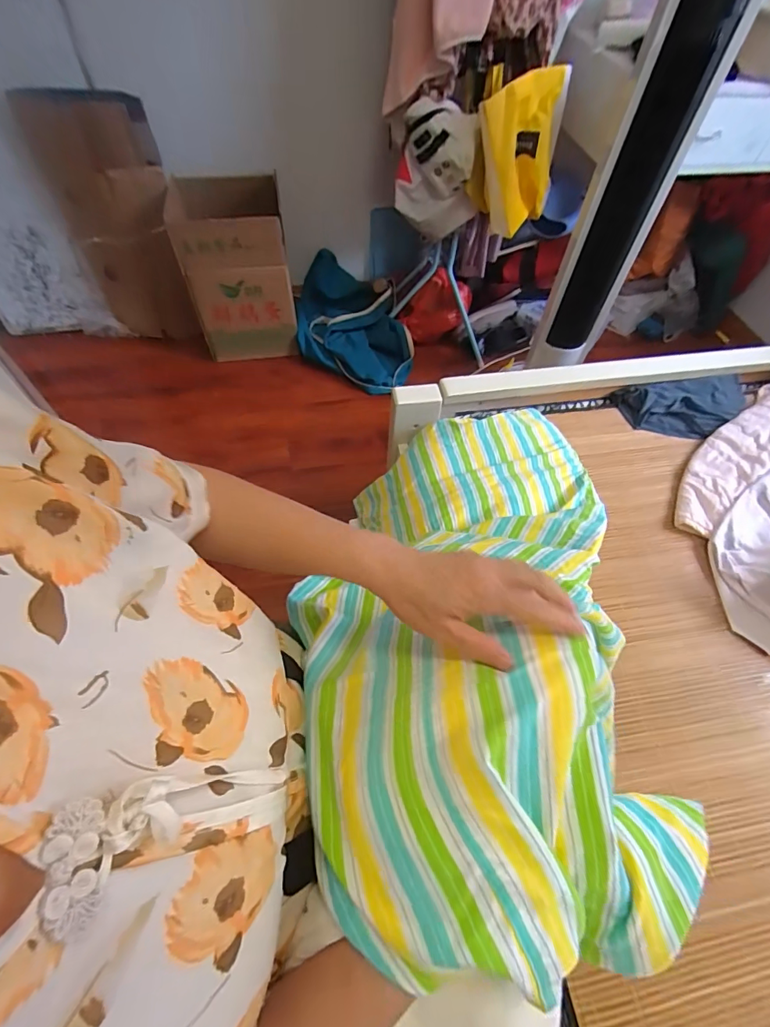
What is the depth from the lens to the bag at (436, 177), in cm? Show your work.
Edge pixels: (438, 99), (433, 241)
True span across the view ≈ 40.1 cm
Apparent span = √((438 − 433)² + (241 − 99)²) = 142 px
Focal length ≈ 440 px
Depth = focal length × true span ÷ apparent span = 440 × 40.1 ÷ 142 = 124.3 cm
